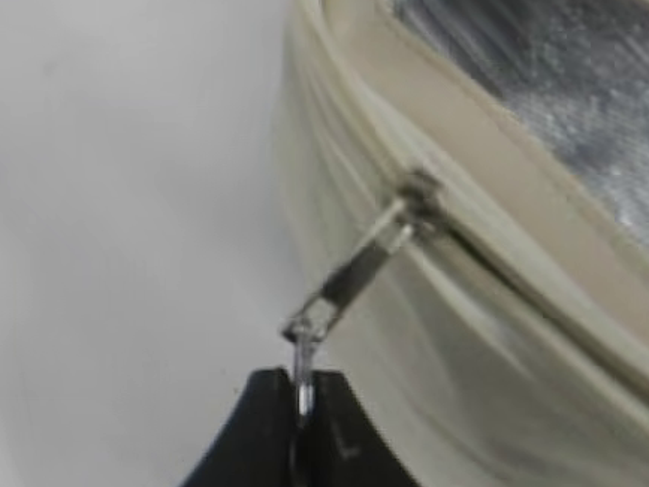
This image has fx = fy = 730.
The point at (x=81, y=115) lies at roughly 12.0 in from the camera.
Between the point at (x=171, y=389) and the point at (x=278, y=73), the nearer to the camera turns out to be the point at (x=171, y=389).
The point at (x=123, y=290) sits 10.4 in from the camera.
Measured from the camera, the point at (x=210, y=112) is 12.0 in away.
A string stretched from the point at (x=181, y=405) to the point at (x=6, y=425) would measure 2.3 in.
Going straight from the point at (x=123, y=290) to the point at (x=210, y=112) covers 3.4 in.
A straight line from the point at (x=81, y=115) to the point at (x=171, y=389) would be 5.1 in long.
